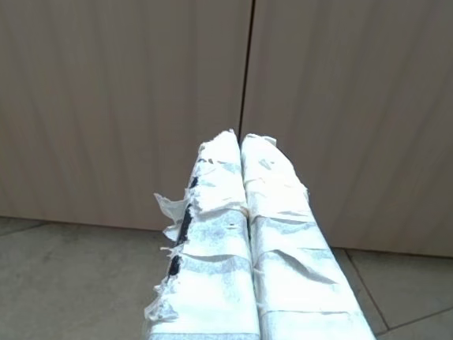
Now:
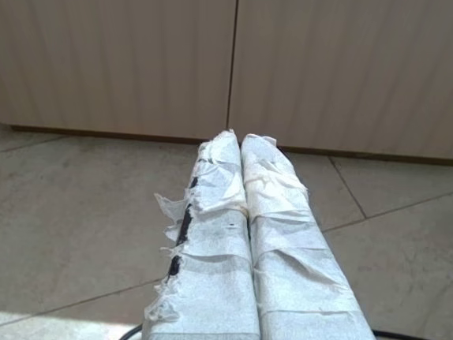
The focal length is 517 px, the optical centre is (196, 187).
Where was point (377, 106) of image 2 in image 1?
[405, 209]
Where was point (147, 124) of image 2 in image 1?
[139, 218]
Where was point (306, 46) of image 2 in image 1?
[325, 152]
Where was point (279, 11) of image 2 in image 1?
[294, 118]
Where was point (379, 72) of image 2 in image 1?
[410, 179]
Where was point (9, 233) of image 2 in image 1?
out of view
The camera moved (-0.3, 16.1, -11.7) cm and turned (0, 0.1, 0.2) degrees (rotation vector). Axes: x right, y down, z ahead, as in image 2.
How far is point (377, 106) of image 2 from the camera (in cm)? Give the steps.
In image 1: (405, 209)
Lens distortion: small
Corrected for the turn = (405, 209) rotated by (0, -0.1, -0.2) degrees = (404, 208)
Shift in y = 208 - 106 = 102 px
Pixels from centre = 208 - 187 = 21 px
Depth = (focal length · move down - pixels from centre · move ahead) / shift = (517 · 16.1 - 21 · (-11.7)) / 102 = (8323.7 - (-245.7)) / 102 = 8569.4 / 102 = 84.0 cm
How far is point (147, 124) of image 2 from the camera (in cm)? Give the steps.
In image 1: (139, 218)
Lens distortion: small
Corrected for the turn = (139, 218) rotated by (0, -0.1, -0.2) degrees = (138, 218)
Shift in y = 218 - 124 = 94 px
Pixels from centre = 218 - 187 = 31 px
Depth = (focal length · move down - pixels from centre · move ahead) / shift = (517 · 16.1 - 31 · (-11.7)) / 94 = (8323.7 - (-362.7)) / 94 = 8686.4 / 94 = 92.4 cm
